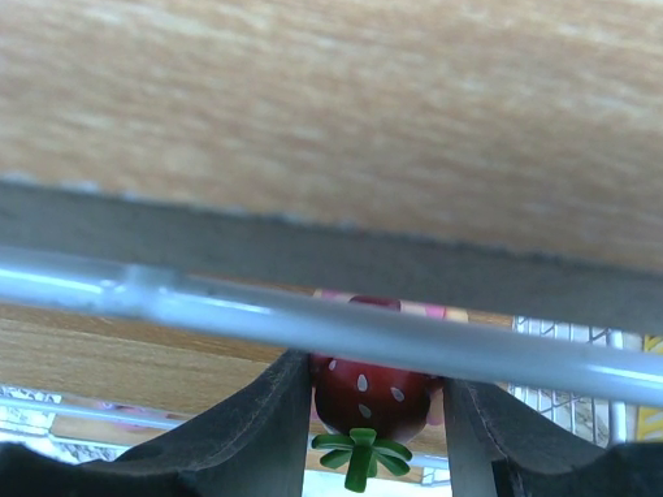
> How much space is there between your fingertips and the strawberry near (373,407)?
21 millimetres
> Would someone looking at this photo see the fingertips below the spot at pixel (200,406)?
no
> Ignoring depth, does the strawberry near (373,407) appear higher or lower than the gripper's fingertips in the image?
lower
